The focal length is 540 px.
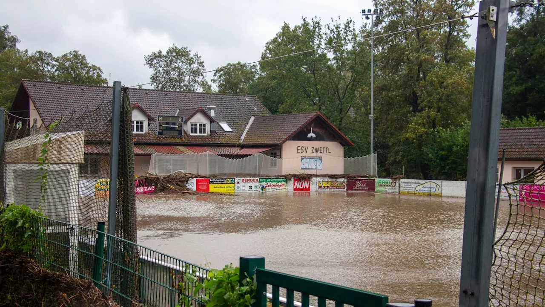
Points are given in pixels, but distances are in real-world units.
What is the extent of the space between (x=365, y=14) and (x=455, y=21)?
23.3 feet

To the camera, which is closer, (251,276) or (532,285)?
(251,276)

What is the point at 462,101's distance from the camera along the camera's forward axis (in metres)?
42.9

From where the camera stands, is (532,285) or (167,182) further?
(167,182)

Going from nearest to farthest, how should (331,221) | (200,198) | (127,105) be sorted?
(127,105), (331,221), (200,198)

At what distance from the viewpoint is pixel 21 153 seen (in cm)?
1184

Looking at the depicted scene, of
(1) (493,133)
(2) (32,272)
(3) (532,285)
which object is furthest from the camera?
(3) (532,285)

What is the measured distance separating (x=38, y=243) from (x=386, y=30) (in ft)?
135

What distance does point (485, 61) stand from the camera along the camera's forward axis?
3.55 meters

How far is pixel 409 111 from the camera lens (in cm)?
4519

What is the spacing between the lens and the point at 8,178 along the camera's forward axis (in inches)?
481

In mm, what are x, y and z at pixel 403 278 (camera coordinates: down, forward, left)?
(2507, 10836, -2644)

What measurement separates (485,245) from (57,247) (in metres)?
5.55

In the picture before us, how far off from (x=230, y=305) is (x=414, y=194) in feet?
111

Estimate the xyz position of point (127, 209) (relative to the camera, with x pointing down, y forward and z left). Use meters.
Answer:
(0.82, 7.93, 2.14)

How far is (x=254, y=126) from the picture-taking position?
4809 cm

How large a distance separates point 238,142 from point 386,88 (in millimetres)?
13493

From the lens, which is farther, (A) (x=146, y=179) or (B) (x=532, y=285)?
(A) (x=146, y=179)

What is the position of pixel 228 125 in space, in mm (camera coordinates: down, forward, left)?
(-2439, 47812, 3876)

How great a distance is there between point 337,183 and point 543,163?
117 feet

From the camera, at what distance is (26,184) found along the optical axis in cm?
1171

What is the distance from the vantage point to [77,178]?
995 centimetres

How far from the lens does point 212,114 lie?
47.7m
